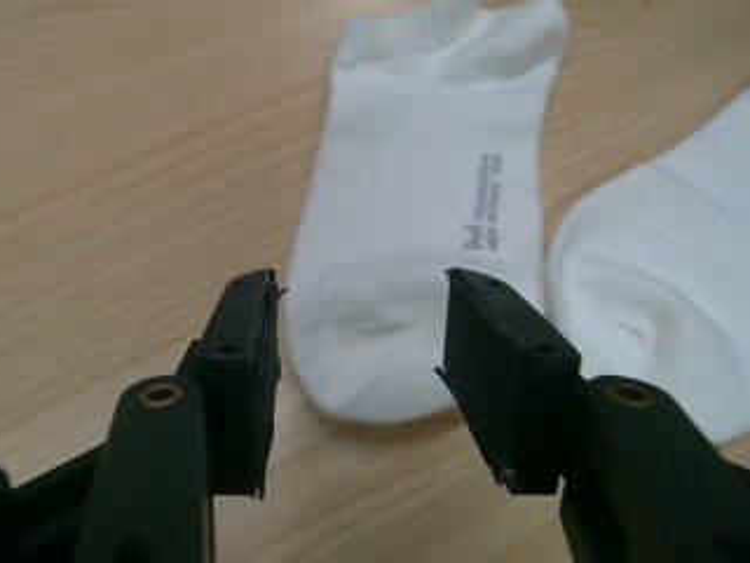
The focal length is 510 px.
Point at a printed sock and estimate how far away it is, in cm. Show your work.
Pixel: (425, 198)
Opposite edges: (308, 197), (539, 218)
Size in pixels = sqrt((539 - 308)**2 + (218 - 197)**2) = 232 px
Physical size ~ 8.1 cm
Depth = focal length * physical size / size in pixels = 510 * 8.1 / 232 = 17.8 cm
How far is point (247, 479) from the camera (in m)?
0.08
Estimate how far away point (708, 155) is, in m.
0.18
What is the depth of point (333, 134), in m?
0.19
